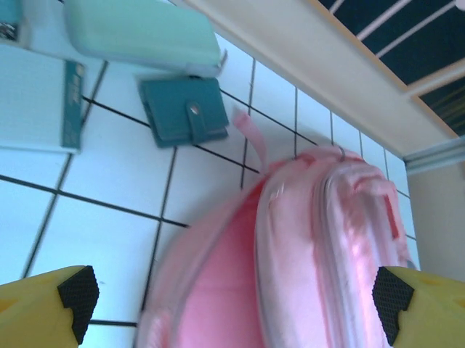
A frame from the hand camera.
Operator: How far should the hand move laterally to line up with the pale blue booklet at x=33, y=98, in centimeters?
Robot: left: 18.2 centimeters
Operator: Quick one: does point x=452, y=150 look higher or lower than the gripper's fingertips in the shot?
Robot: higher
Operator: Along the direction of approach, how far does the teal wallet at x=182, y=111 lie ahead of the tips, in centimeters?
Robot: around 26.5 centimeters
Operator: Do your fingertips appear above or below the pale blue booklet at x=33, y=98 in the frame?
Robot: below
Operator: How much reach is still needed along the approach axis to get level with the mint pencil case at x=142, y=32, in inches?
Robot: around 10.6 inches
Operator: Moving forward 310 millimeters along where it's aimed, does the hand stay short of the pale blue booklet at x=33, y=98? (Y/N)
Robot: N
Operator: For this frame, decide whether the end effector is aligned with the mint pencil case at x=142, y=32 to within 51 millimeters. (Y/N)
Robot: N
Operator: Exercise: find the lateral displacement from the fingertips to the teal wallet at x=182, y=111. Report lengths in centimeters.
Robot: left: 6.0 centimeters
